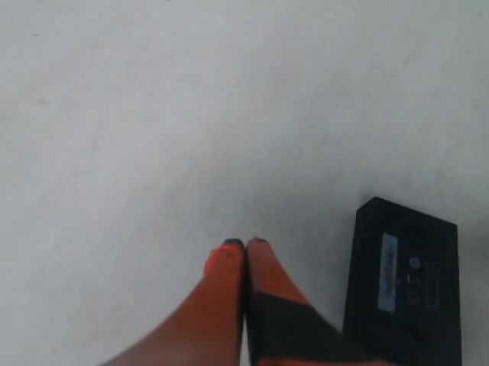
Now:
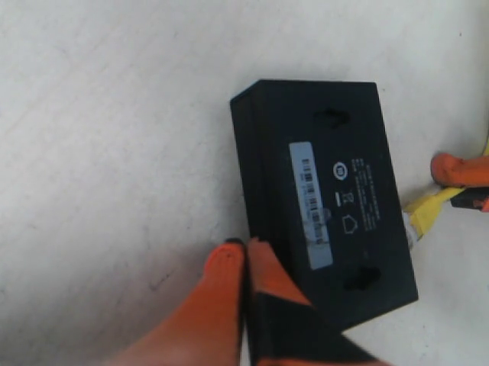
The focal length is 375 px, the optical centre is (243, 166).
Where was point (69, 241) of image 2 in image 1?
hidden
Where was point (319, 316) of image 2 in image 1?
on the gripper
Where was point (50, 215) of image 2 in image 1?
hidden
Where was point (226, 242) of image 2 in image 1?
on the gripper
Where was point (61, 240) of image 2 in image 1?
hidden
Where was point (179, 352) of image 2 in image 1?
on the gripper
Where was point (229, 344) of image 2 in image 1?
on the gripper
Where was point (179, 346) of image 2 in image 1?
on the gripper
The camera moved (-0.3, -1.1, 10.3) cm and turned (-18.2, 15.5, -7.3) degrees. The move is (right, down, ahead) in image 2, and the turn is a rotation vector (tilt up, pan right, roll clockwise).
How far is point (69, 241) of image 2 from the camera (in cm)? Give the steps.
In image 1: hidden, so can't triangulate
Depth: about 10.2 cm
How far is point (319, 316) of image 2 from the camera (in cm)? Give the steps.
In image 1: it moves with the camera, so can't triangulate
Depth: about 7.7 cm
